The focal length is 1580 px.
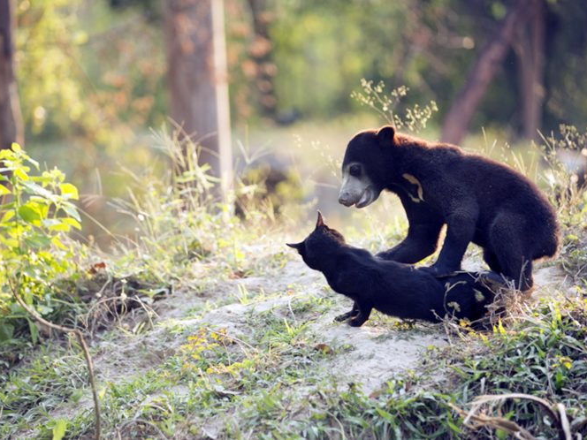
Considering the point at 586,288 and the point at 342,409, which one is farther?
the point at 586,288

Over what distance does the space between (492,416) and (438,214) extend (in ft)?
10.7

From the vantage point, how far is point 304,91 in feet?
220

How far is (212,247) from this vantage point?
13743mm

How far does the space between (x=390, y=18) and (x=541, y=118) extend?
562cm

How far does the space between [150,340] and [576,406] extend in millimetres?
3674

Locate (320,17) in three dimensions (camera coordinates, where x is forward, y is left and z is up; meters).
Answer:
(51.00, -0.87, 6.56)

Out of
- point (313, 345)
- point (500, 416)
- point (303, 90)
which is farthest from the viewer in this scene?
point (303, 90)

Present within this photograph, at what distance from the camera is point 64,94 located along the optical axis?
98.0 feet

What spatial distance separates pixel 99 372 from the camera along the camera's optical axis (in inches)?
413

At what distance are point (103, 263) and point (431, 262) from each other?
267cm

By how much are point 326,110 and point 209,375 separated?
2183 inches

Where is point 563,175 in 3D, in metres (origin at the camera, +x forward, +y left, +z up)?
(13.01, -2.23, 0.37)

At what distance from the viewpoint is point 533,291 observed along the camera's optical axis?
10.1 meters

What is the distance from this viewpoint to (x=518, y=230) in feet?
32.6

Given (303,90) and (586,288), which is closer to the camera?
(586,288)

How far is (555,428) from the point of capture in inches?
309

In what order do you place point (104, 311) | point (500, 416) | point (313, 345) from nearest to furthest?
point (500, 416), point (313, 345), point (104, 311)

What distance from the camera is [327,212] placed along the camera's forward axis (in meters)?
39.2

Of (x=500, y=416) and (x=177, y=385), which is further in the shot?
(x=177, y=385)

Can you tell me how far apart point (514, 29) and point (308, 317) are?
68.9ft

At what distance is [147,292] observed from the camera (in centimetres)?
1220

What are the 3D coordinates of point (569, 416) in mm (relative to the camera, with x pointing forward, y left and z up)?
(7859, -1377, -980)
